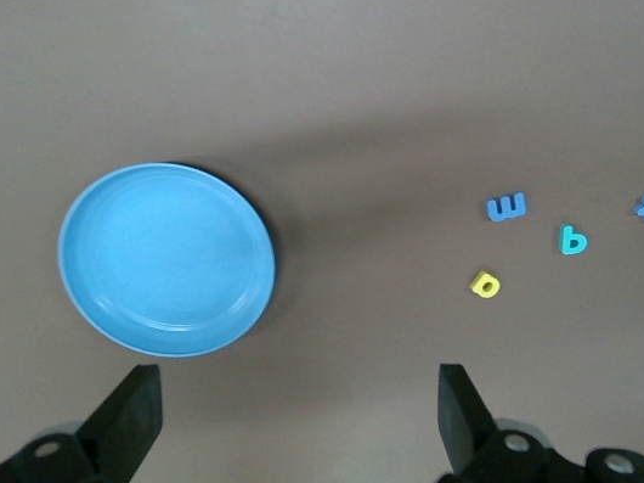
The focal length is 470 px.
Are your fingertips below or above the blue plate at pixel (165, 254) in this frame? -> In the frame, the fingertips are below the blue plate at pixel (165, 254).
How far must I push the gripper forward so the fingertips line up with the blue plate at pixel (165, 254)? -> 292 millimetres.
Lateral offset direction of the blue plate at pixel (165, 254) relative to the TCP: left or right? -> Left, judging by the image.
